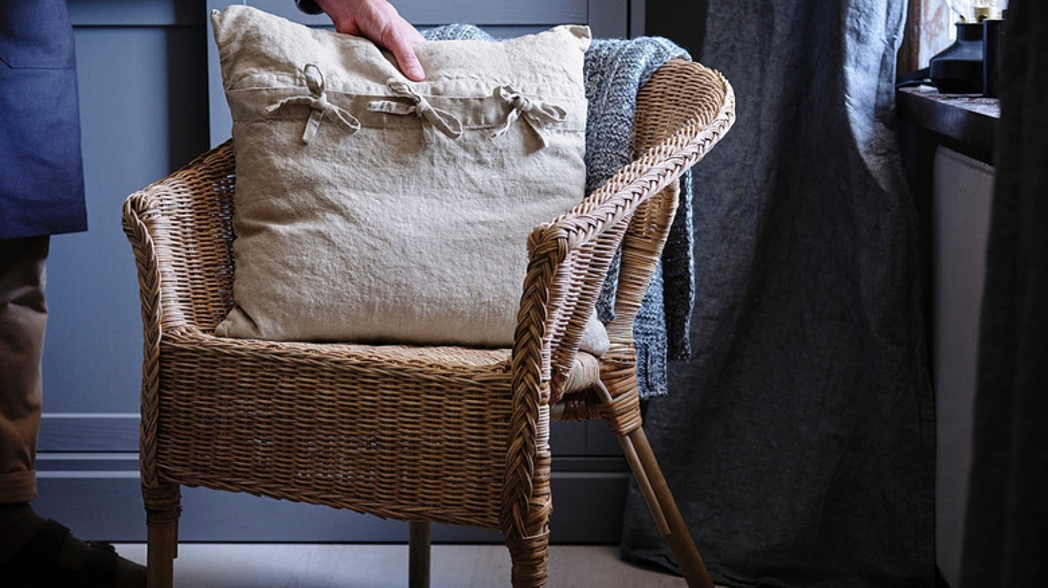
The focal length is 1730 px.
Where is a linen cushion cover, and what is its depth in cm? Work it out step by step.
Location: (395, 180)
Opposite edges: (237, 204), (583, 151)
Span in pixels = √((583 - 237)² + (204 - 151)²) = 350 px
Actual span ≈ 47.7 cm
Distance = focal length × actual span / span in pixels = 1730 × 47.7 / 350 = 235.8 cm
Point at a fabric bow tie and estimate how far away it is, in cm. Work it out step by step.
Location: (317, 106)
Opposite edges: (302, 73), (352, 133)
Span in pixels = √((352 - 302)² + (133 - 73)²) = 78 px
Actual span ≈ 10.6 cm
Distance = focal length × actual span / span in pixels = 1730 × 10.6 / 78 = 235.1 cm
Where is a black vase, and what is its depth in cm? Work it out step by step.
Location: (959, 62)
Opposite edges: (949, 93), (974, 23)
Span in pixels = √((974 - 949)² + (93 - 23)²) = 74 px
Actual span ≈ 10.8 cm
Distance = focal length × actual span / span in pixels = 1730 × 10.8 / 74 = 252.5 cm
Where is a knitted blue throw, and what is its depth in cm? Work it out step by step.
Location: (602, 164)
Opposite edges: (591, 43), (667, 389)
Span in pixels = √((667 - 591)² + (389 - 43)²) = 354 px
Actual span ≈ 51.6 cm
Distance = focal length × actual span / span in pixels = 1730 × 51.6 / 354 = 252.2 cm
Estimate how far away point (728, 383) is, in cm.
287.2
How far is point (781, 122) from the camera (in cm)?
277.3
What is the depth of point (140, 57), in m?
2.986
